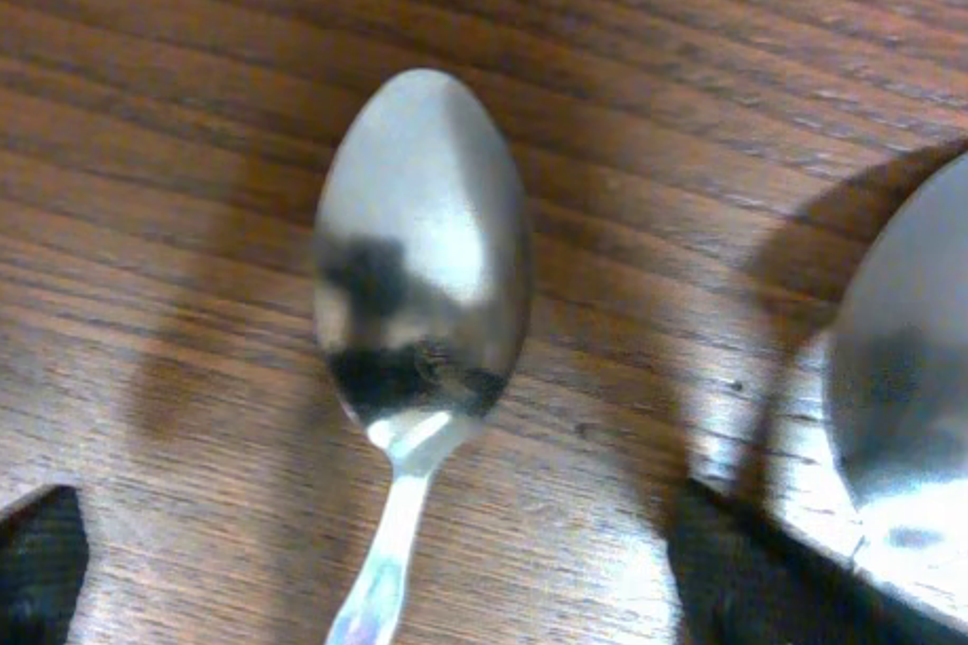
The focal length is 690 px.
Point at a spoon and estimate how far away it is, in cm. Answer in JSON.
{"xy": [419, 218], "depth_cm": 7.4}
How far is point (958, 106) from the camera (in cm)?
7.3
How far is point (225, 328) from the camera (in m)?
0.093
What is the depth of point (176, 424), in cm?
10.0
